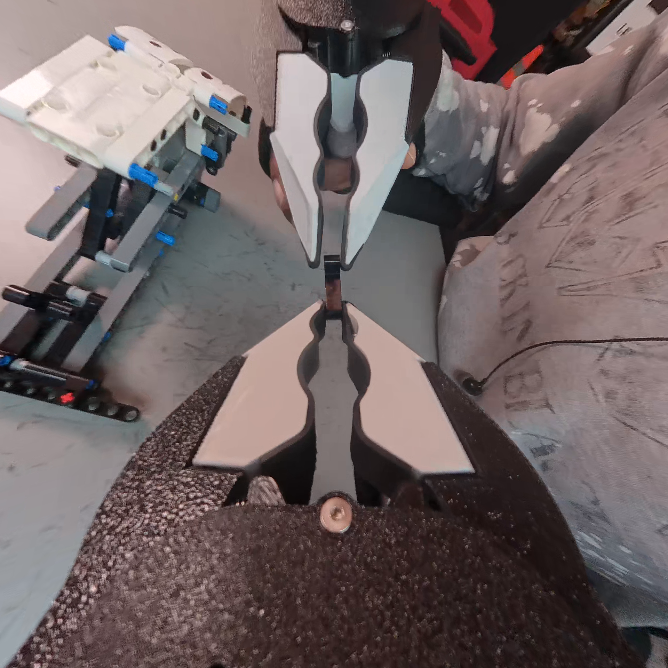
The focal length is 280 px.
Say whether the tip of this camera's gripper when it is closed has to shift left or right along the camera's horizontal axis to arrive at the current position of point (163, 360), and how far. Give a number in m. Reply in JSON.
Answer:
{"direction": "left", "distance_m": 0.096}

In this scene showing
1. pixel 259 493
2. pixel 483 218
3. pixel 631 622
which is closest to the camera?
pixel 259 493

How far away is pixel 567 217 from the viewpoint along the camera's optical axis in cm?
21.9

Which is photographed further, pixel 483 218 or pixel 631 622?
pixel 483 218

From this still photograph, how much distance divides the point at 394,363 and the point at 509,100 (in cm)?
37.2

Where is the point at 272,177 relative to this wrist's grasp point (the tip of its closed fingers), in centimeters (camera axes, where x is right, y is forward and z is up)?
(-4.1, 3.2, 8.9)

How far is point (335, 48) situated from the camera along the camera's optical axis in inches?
5.52

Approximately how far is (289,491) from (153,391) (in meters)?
0.093

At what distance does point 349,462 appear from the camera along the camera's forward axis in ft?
0.597

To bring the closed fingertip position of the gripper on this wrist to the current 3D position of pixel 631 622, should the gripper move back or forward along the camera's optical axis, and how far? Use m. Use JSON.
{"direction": "forward", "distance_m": 0.056}

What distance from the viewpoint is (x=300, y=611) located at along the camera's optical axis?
0.134 ft

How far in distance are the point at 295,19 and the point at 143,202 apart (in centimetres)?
11.4

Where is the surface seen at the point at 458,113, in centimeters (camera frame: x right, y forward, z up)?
(12.3, 27.9, 21.9)

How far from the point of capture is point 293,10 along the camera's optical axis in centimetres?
13.3

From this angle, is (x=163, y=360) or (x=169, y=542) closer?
(x=169, y=542)

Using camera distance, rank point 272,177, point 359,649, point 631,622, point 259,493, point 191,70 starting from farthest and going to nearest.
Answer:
1. point 631,622
2. point 272,177
3. point 191,70
4. point 259,493
5. point 359,649

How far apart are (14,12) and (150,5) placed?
12.4 cm

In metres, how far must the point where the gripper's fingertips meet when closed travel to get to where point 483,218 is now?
0.321

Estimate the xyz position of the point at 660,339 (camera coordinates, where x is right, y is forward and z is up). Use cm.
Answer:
(16.9, 14.5, -0.3)

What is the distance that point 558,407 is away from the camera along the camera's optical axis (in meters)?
0.177

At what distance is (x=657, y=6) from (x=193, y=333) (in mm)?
803

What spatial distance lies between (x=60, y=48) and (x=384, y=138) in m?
0.273

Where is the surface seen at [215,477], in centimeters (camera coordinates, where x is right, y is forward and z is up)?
(-2.6, 6.1, -3.2)

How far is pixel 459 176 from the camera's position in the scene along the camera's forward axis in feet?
1.094

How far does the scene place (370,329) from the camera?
0.366 feet

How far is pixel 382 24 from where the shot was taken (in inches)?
5.19

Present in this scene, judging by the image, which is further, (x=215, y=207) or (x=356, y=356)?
(x=215, y=207)
